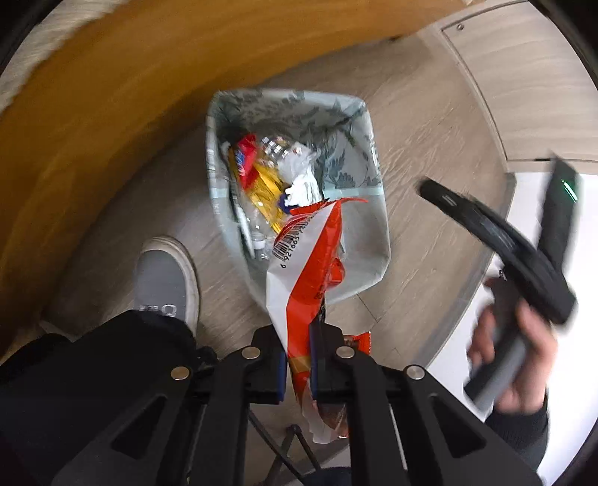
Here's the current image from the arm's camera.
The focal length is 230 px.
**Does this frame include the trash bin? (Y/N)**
Y

